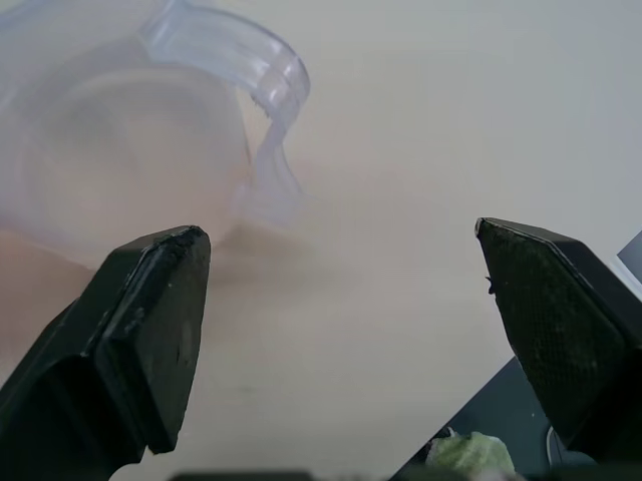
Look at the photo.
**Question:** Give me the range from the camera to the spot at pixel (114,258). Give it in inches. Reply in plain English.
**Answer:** The spot at pixel (114,258) lies at roughly 3 inches from the camera.

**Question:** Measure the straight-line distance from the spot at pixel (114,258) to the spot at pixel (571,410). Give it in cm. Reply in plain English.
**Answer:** The vector from the spot at pixel (114,258) to the spot at pixel (571,410) has a length of 8 centimetres.

